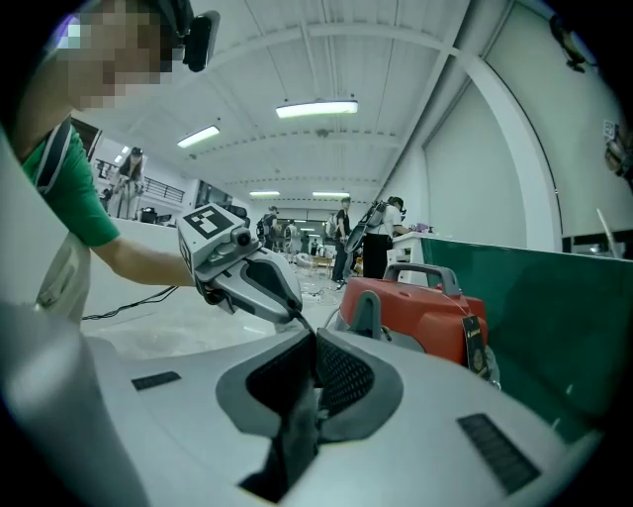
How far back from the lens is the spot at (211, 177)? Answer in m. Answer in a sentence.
The camera is separated from the spot at (211, 177) by 4.258 meters.

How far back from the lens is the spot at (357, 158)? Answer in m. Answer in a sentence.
The camera is separated from the spot at (357, 158) by 3.249 meters.

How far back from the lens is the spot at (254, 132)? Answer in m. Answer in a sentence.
The camera is separated from the spot at (254, 132) by 2.466 meters.

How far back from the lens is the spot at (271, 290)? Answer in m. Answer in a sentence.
The camera is separated from the spot at (271, 290) by 0.191 meters.

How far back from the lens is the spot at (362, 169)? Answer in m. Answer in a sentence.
The camera is separated from the spot at (362, 169) by 3.703 meters.

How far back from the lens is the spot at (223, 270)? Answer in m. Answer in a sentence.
The camera is separated from the spot at (223, 270) by 0.161 meters.

